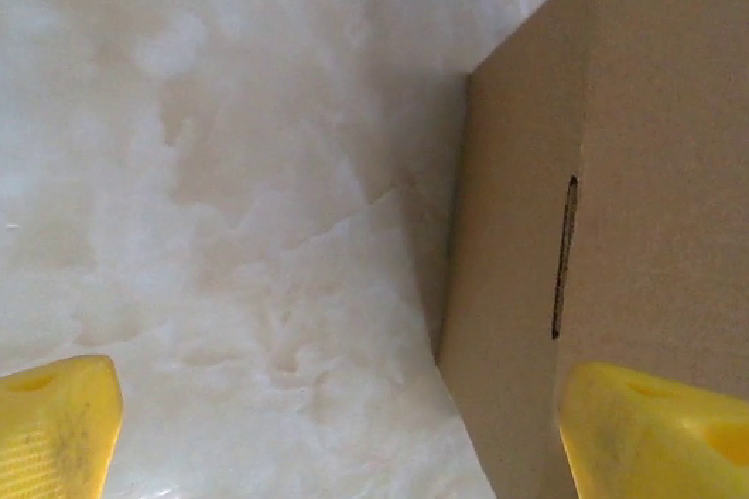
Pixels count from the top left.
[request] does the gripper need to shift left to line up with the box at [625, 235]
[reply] No.
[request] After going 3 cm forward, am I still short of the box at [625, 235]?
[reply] Yes.
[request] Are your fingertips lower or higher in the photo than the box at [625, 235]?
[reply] Lower.
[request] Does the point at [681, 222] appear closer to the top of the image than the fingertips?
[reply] Yes.
